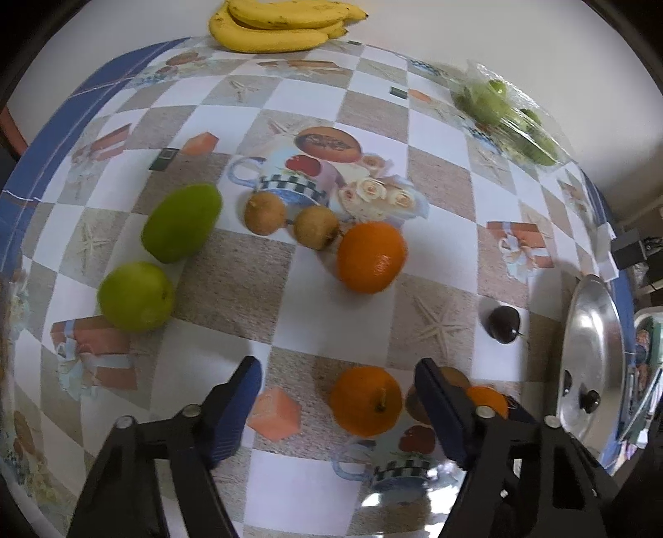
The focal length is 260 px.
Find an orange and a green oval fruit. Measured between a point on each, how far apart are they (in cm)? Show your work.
Orange: pixel (371, 258), depth ≈ 12.3 cm
Green oval fruit: pixel (176, 230), depth ≈ 11.3 cm
Gap across the image ≈ 10.3 cm
Depth gap = 12.3 − 11.3 = 1.0 cm
Distance = √(gap across the image² + depth gap²) = √(10.3² + 1.0²) = 10.3 cm
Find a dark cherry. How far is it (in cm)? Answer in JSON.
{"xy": [502, 327], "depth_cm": 14.9}
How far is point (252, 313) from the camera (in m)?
0.137
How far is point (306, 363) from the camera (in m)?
0.136
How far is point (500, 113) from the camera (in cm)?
20.6
